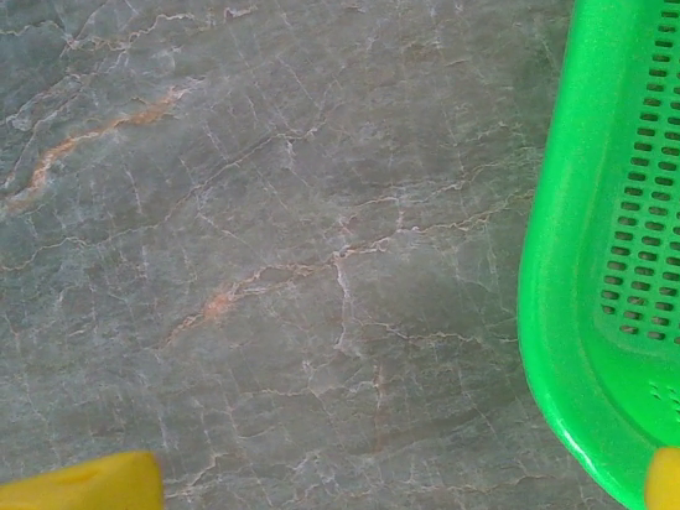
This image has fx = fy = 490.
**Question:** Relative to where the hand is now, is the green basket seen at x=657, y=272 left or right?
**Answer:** right

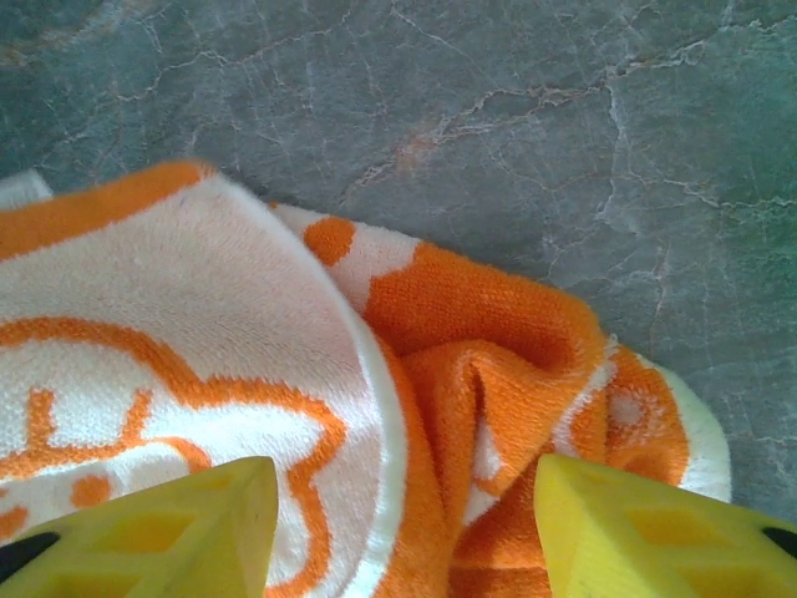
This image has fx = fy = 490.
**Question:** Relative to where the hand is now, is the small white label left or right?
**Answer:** left

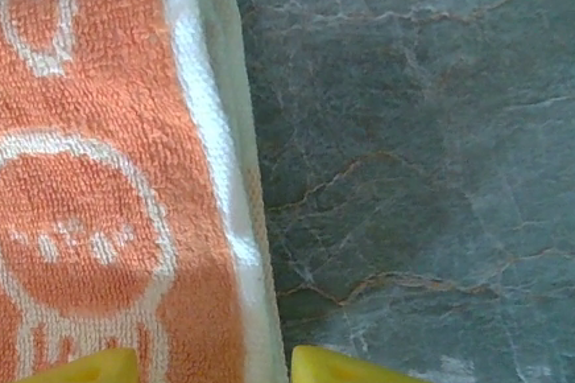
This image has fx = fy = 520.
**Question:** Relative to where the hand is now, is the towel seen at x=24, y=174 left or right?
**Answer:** left

